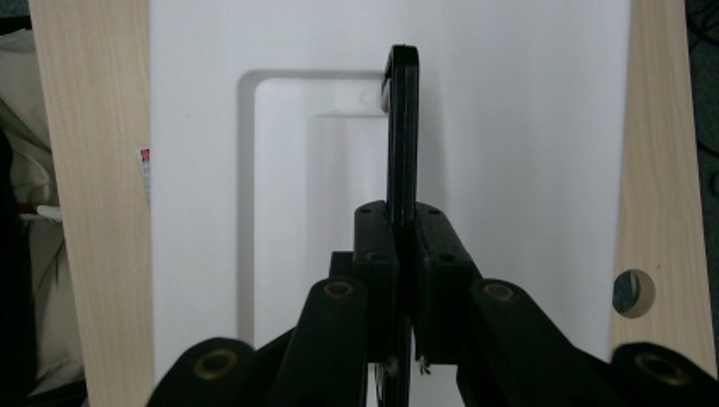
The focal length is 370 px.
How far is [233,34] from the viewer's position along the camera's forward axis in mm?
171

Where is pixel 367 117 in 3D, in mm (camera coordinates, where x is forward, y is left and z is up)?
(173, -4, 40)

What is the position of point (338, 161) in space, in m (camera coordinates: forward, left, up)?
(0.175, 0.010, 0.020)

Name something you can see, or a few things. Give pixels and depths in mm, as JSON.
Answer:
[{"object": "handle", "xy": [402, 128], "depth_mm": 101}]

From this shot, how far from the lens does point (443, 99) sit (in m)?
0.17

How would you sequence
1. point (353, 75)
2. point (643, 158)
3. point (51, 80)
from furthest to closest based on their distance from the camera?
1. point (643, 158)
2. point (51, 80)
3. point (353, 75)

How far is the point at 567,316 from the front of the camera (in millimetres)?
175

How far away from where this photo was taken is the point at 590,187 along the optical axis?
17.3cm

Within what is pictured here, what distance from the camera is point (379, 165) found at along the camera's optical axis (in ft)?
0.56

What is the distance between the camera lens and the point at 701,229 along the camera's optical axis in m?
0.38

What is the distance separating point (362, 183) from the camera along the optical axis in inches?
6.84

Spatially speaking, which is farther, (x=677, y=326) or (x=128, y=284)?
(x=677, y=326)

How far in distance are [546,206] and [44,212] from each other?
446 millimetres

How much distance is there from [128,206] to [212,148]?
192mm

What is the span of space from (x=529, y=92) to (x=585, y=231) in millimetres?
71

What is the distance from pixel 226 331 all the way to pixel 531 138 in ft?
0.56

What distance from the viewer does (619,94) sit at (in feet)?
0.56

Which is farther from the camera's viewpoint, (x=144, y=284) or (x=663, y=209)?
(x=663, y=209)
